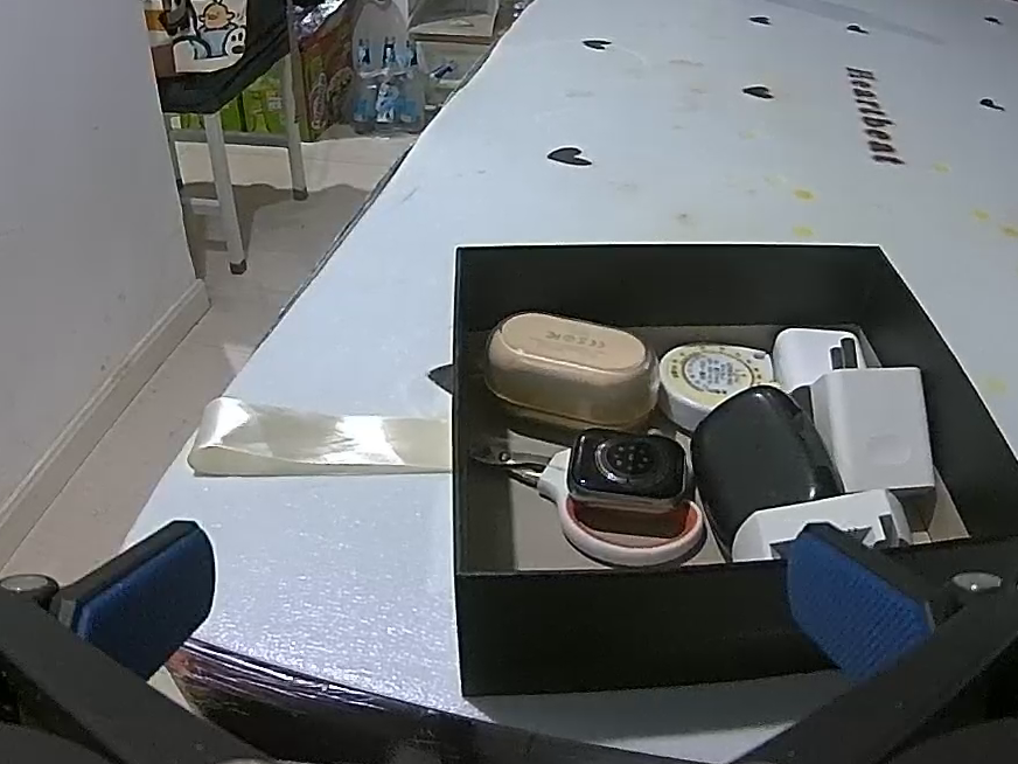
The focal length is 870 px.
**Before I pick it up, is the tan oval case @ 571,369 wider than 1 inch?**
yes

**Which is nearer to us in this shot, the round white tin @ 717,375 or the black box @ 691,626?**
the black box

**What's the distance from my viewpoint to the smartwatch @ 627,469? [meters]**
about 0.327 meters

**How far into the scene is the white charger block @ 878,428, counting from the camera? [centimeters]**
about 32.0 centimeters

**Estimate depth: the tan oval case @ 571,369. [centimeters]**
about 35.1 centimeters

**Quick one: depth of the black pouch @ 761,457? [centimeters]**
about 31.5 centimeters

